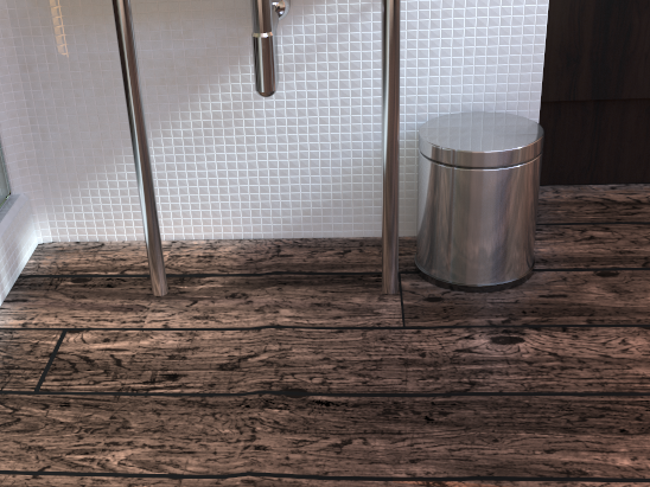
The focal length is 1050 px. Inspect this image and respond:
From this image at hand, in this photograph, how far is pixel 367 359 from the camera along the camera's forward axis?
1751 mm

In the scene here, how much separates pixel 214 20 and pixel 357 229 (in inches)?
20.4

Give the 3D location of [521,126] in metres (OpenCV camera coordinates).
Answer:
(0.35, -0.21, 1.92)

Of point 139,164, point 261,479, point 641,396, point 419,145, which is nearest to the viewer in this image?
point 261,479

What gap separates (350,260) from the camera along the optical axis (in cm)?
209

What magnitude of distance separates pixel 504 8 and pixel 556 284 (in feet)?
1.67

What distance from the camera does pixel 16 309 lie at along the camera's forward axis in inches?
76.0

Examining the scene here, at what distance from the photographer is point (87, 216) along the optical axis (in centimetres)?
217

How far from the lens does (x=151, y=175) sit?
177cm

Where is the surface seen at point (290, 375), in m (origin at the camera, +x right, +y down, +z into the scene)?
(-0.06, 0.21, 1.71)

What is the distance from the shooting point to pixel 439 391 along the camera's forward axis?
1.66m

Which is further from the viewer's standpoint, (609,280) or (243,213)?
(243,213)

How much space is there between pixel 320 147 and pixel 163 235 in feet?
1.27

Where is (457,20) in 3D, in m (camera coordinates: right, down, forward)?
(0.24, -0.40, 1.95)

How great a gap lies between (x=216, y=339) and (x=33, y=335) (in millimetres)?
334

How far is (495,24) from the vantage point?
1.96 m

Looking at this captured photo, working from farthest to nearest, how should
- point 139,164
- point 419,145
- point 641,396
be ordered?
point 419,145 → point 139,164 → point 641,396

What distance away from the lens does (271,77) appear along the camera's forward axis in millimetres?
1715

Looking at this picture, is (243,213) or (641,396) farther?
(243,213)

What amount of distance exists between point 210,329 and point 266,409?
10.6 inches

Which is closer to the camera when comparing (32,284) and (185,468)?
(185,468)

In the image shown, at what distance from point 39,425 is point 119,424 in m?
0.13

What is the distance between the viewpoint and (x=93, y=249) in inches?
85.1
